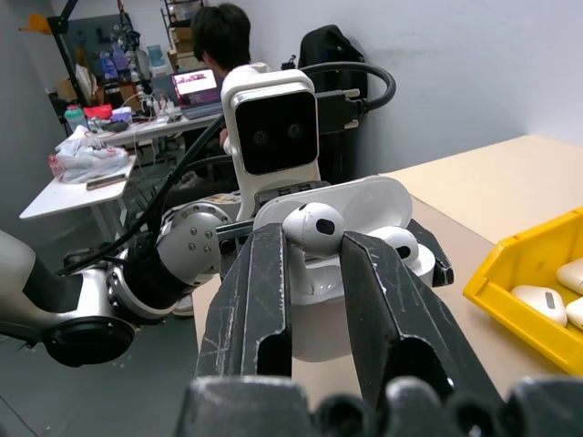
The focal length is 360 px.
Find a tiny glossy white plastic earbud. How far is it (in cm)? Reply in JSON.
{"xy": [311, 227], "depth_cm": 9.6}
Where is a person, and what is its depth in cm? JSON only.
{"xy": [219, 37], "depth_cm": 122.0}
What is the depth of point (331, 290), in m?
0.11
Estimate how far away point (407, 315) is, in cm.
6.2
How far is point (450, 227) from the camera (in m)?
0.50
